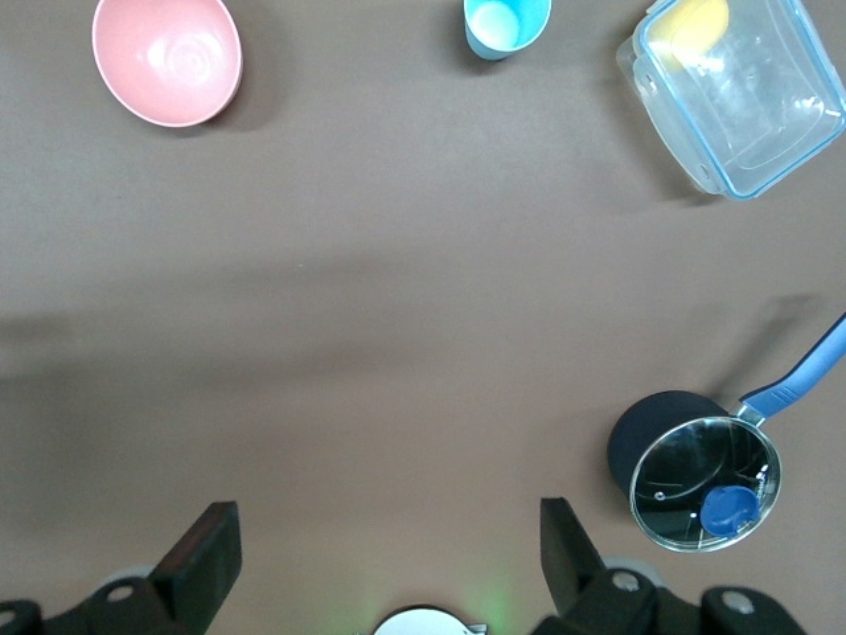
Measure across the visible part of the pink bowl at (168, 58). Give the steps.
Real span ≈ 13.2 cm
Opposite edges: (97, 63), (241, 63)
Apparent span = 241 − 97 = 144 px
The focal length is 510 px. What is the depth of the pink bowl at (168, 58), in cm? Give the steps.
Distance from the camera = focal length × real span / apparent span = 510 × 13.2 / 144 = 46.8 cm
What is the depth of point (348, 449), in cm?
63.9
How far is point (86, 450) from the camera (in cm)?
63.4
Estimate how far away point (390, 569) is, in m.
0.685
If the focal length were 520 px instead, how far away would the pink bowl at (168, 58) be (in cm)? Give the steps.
Distance from the camera = focal length × real span / apparent span = 520 × 13.2 / 144 = 47.7 cm
